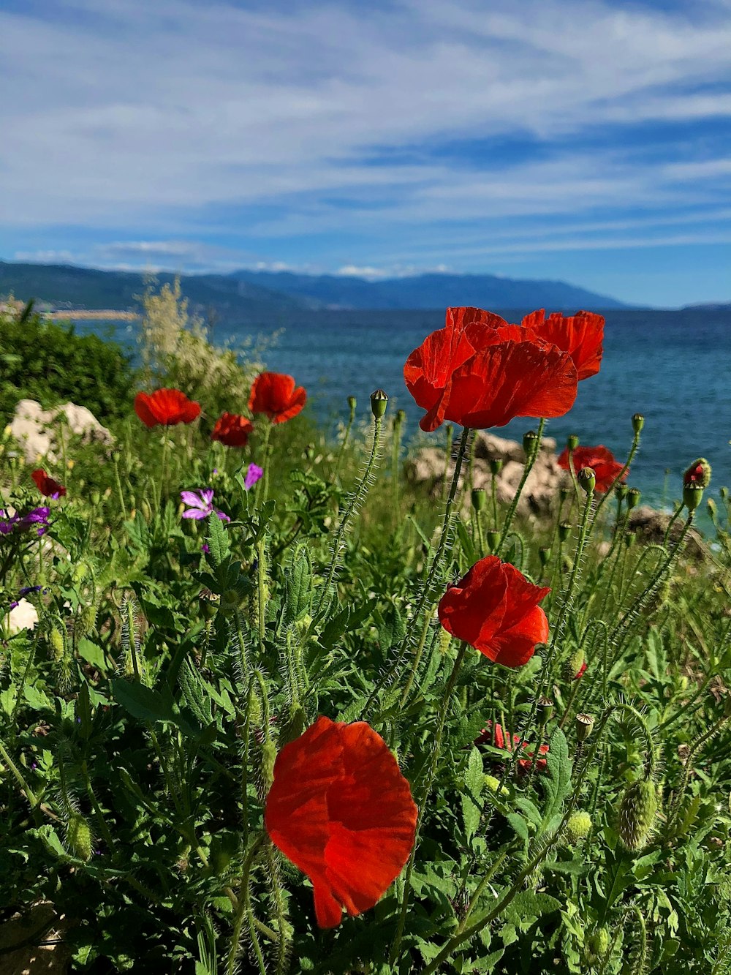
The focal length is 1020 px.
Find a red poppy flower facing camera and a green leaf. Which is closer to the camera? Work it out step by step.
Red poppy flower facing camera: at (342, 814), depth ≈ 36.4 cm
Green leaf: at (557, 775), depth ≈ 45.9 cm
Comparison: 36.4 < 45.9
Closer to the camera: red poppy flower facing camera
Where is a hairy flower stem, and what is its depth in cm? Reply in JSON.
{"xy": [424, 799], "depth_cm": 44.4}
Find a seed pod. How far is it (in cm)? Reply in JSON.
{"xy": [637, 813], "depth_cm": 42.4}
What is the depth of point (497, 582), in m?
0.435
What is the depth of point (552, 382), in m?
0.444
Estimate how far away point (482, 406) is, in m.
0.444
